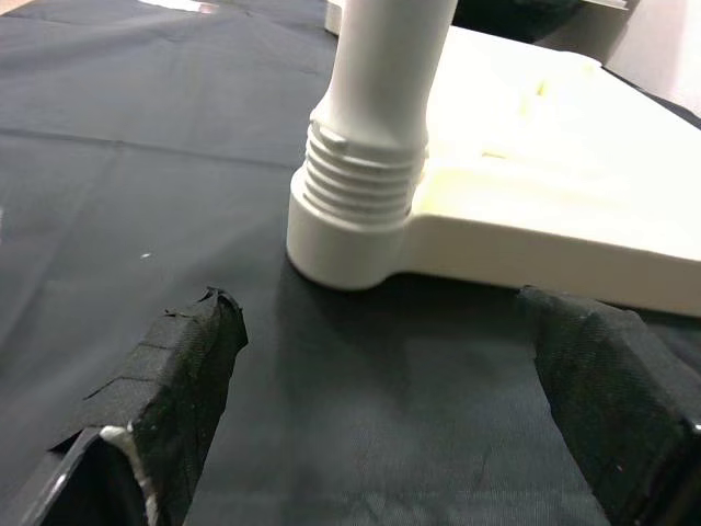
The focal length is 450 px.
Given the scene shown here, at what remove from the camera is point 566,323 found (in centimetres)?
8.8

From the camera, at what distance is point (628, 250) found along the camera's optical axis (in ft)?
0.668

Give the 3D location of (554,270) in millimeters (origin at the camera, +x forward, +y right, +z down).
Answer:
(208, 94, 4)

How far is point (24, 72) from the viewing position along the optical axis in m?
0.292

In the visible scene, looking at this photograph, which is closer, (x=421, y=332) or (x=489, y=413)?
(x=489, y=413)

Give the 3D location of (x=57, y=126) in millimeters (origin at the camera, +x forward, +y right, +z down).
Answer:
(247, -164, -75)

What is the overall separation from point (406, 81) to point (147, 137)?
6.90 inches

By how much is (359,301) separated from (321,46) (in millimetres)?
392

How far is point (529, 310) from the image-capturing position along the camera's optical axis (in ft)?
0.332

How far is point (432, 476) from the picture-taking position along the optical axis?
0.132 meters

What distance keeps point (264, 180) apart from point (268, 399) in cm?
13.7

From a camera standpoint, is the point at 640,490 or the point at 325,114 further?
the point at 325,114

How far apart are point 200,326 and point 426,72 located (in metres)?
0.112

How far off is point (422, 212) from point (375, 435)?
0.090 m

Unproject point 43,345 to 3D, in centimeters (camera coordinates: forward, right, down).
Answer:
(14.2, -9.9, 2.7)

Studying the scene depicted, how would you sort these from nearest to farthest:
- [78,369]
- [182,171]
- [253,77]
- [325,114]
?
[78,369] → [325,114] → [182,171] → [253,77]

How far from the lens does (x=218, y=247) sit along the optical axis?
0.194m

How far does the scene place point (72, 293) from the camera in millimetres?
161

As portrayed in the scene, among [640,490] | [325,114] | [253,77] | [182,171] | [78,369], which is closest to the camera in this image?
[640,490]

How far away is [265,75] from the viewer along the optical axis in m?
0.375

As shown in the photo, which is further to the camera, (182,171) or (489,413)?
(182,171)

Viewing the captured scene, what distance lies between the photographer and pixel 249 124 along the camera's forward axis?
294 mm

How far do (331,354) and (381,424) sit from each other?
3.1cm
